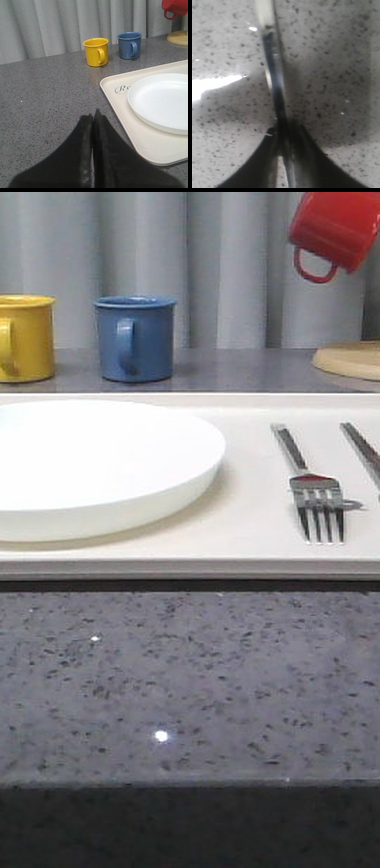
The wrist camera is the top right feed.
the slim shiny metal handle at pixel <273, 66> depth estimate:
10.9 centimetres
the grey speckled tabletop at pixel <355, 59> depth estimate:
11.1 centimetres
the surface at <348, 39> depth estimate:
10.7 centimetres
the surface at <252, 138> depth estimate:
12.5 centimetres
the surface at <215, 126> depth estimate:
12.1 centimetres
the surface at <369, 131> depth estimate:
12.7 centimetres
